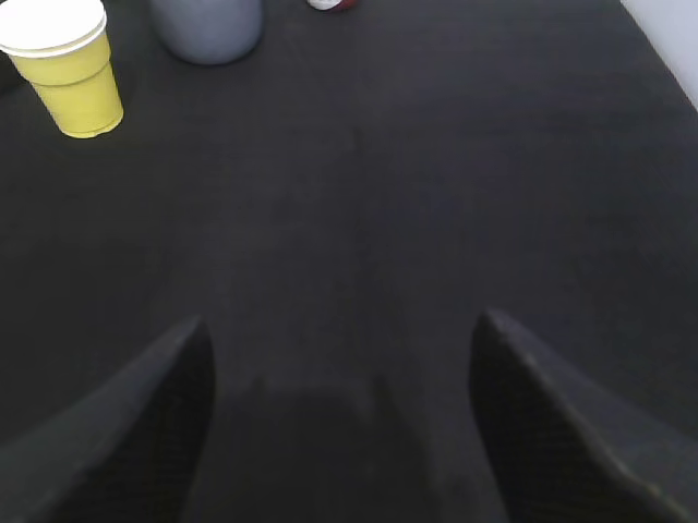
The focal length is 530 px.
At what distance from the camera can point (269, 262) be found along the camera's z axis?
31.7 cm

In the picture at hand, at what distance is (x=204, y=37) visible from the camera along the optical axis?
40.8cm

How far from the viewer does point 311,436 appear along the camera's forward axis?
0.845ft

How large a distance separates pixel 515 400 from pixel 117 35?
0.463 m

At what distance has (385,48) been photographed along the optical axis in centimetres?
43.9

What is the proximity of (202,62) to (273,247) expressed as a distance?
18.8 cm

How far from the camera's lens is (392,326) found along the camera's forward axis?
29.3cm

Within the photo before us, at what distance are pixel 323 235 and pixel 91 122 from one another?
185mm

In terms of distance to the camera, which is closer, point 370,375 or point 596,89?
point 370,375

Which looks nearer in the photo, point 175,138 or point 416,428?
point 416,428

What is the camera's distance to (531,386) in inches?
3.31

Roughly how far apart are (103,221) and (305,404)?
0.175m

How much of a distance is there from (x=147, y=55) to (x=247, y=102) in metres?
0.102

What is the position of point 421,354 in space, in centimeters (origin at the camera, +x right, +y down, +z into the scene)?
(3.7, 6.0, 28.3)

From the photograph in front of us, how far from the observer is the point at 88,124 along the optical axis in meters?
0.373

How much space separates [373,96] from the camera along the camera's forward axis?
405 mm

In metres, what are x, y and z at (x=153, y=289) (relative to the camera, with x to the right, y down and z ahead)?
(-0.113, 0.027, 0.305)

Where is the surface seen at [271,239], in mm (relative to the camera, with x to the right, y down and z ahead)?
(-49, -2, 327)

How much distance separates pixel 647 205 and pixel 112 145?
0.358 metres

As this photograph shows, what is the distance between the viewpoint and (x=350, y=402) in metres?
0.267
